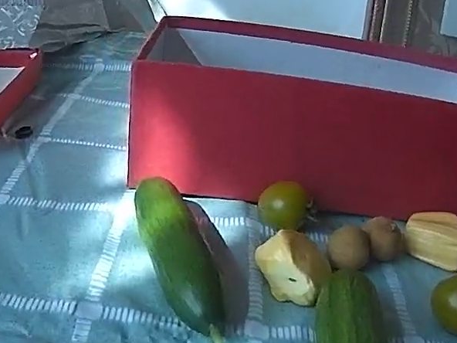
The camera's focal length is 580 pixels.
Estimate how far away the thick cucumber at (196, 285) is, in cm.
31.0
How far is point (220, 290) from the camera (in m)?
0.295
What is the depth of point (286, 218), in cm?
36.7
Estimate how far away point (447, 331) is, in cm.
29.4
